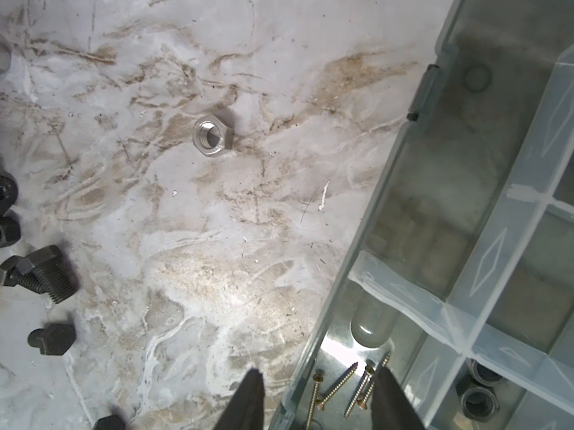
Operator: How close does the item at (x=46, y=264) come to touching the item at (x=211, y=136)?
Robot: roughly 14.6 cm
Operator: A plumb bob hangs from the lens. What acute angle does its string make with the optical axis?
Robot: roughly 20°
